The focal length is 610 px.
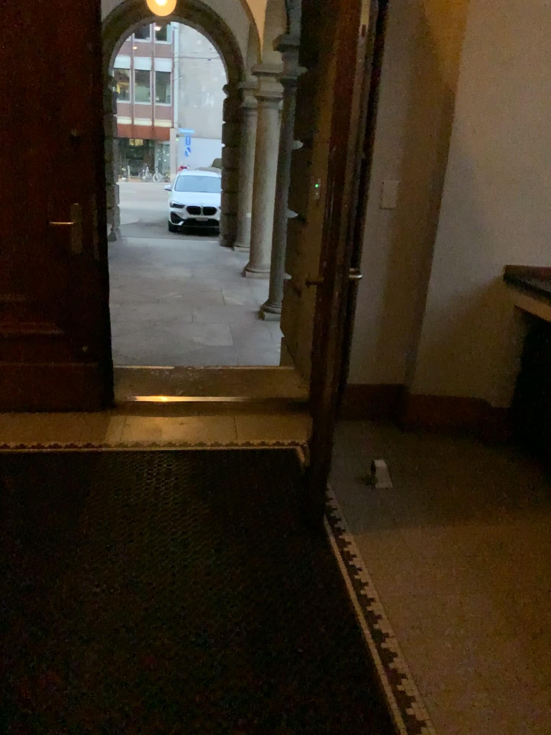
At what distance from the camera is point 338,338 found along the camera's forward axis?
225cm

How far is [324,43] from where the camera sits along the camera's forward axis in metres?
3.39

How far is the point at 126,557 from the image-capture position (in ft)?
7.30

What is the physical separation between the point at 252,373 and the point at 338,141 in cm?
190

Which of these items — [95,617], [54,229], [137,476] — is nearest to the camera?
[95,617]

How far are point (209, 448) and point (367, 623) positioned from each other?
53.3 inches

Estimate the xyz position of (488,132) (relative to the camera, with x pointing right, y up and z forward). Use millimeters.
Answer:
(1035, 1102, 2941)

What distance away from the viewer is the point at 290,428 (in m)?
3.35

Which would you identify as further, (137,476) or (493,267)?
(493,267)

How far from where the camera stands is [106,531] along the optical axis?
2367 mm

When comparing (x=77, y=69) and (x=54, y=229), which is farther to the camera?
(x=54, y=229)

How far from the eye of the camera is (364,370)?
3.47 metres

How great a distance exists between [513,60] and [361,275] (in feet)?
4.03

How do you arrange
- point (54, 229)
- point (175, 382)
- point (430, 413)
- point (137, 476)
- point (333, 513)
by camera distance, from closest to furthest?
point (333, 513), point (137, 476), point (54, 229), point (430, 413), point (175, 382)

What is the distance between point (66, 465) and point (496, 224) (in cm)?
242

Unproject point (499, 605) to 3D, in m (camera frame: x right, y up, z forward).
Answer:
(0.77, -0.84, 2.08)

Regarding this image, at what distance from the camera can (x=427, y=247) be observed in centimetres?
326

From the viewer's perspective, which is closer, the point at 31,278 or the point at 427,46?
the point at 427,46

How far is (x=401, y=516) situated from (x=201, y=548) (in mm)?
865

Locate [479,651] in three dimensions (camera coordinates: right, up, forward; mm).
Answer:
(635, -906, 1880)

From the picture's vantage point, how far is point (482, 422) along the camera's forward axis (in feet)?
10.9

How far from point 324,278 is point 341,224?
25cm

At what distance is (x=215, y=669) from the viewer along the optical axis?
5.80 ft
